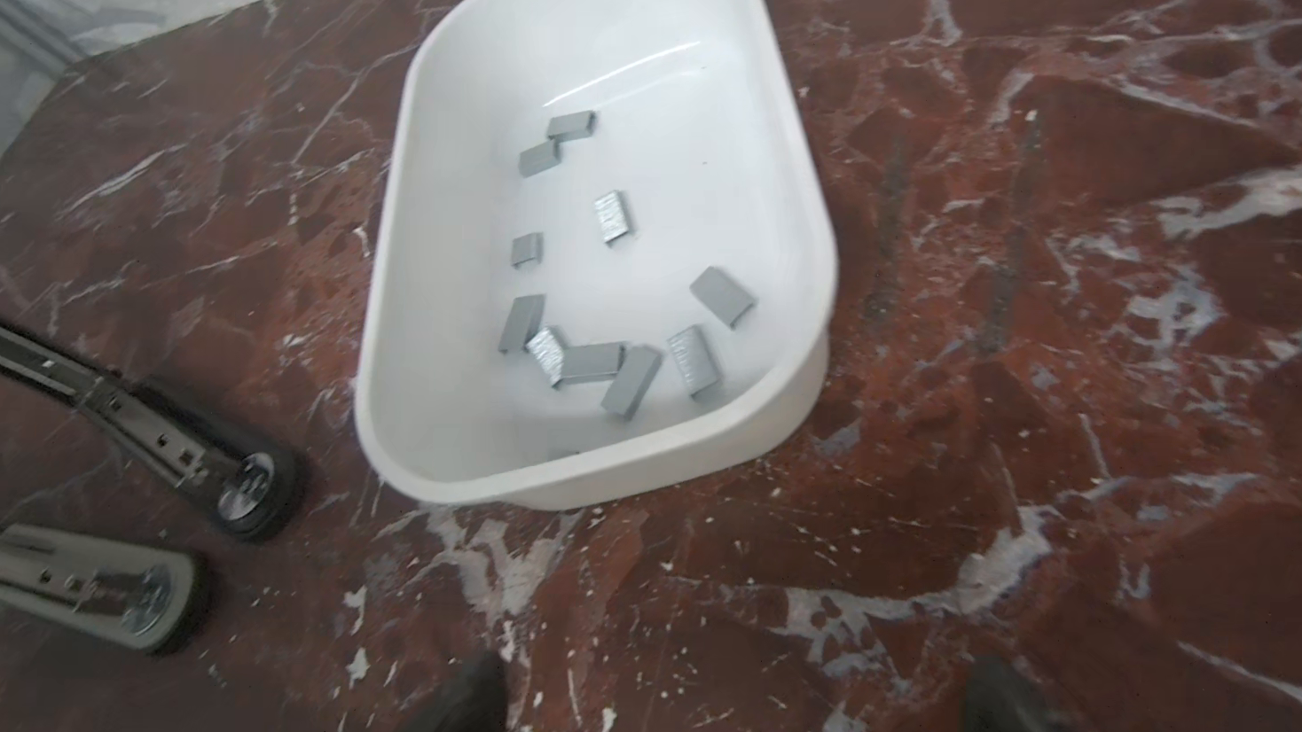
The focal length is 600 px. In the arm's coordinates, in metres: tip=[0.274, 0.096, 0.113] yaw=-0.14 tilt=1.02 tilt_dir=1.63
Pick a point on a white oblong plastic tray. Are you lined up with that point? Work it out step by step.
White oblong plastic tray: at (411, 103)
Going straight down, the gripper lands at: (824, 688)
Offset right in the image ≈ -0.155 m
Offset up in the image ≈ 0.219 m
Image right, in the arm's axes = (cos(yaw), sin(yaw)) = (cos(-0.14), sin(-0.14)) = (0.990, -0.140)
Image up, in the arm's axes = (-sin(yaw), cos(yaw)) = (0.140, 0.990)
Move = offset right * image right + offset up * image up = -0.155 * (0.990, -0.140) + 0.219 * (0.140, 0.990) = (-0.123, 0.239) m
Goal = tip + move = (0.274, 0.096) + (-0.123, 0.239) = (0.151, 0.335) m
Distance to move = sqrt((-0.123)^2 + 0.239^2) = 0.269 m
Lined up (within 0.02 m)? 0.269 >= 0.02, so no
